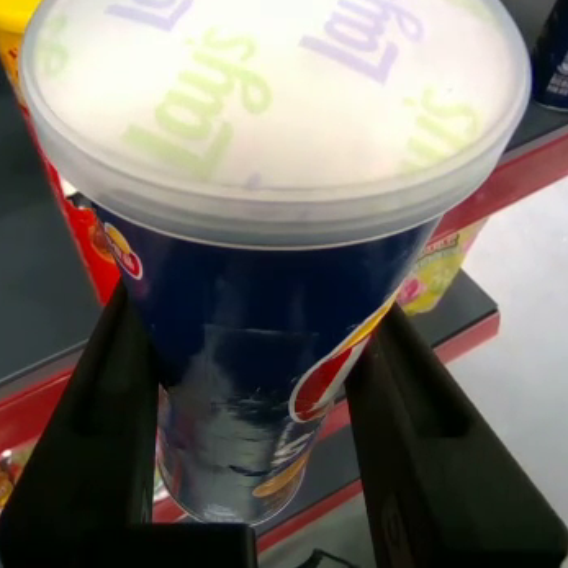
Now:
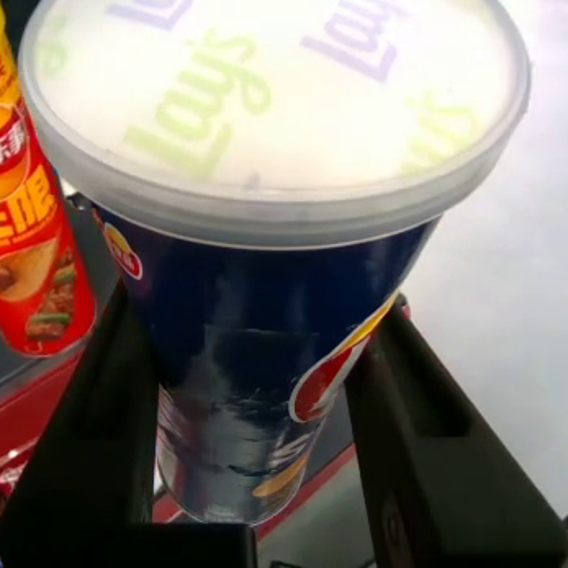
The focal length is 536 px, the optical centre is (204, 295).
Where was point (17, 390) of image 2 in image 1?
hidden
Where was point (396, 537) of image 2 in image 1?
on the gripper
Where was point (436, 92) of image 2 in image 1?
on the gripper
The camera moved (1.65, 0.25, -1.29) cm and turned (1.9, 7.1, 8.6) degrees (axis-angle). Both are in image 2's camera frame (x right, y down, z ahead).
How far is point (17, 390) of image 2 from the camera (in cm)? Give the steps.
In image 1: hidden, so can't triangulate
Depth by eye ≈ 33.4 cm
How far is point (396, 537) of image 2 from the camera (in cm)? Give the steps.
In image 1: it moves with the camera, so can't triangulate
Depth by eye ≈ 7.7 cm
